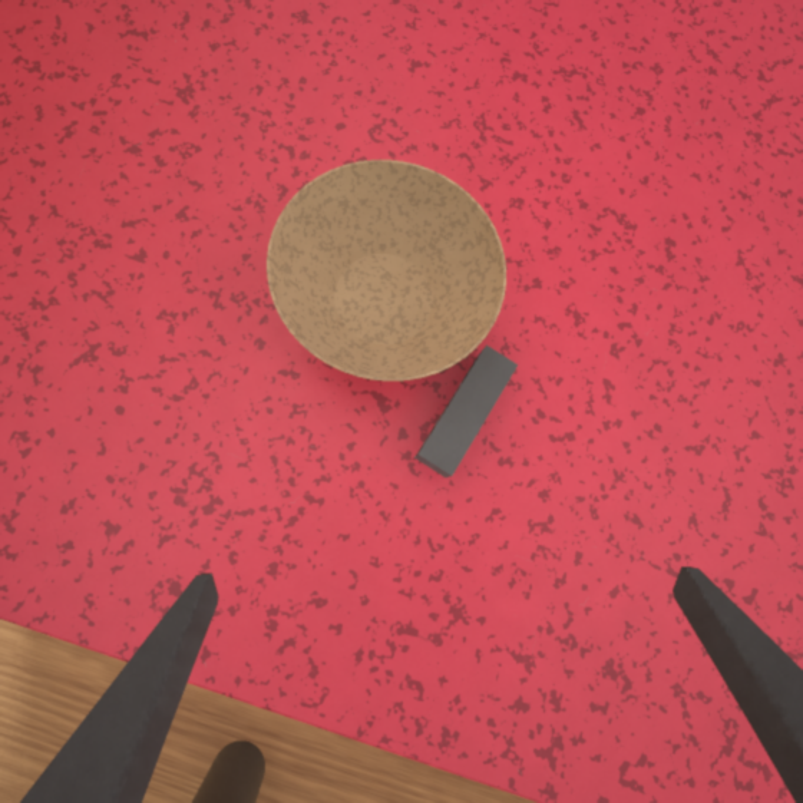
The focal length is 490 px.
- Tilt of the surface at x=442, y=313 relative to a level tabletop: 43°
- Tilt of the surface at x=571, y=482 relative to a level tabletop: 0°
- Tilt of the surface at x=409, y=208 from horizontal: 51°
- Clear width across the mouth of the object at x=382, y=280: 14cm
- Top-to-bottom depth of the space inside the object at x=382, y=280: 5cm
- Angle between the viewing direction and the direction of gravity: 14°
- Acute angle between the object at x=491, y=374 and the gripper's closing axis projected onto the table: 57°
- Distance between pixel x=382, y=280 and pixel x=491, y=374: 10cm
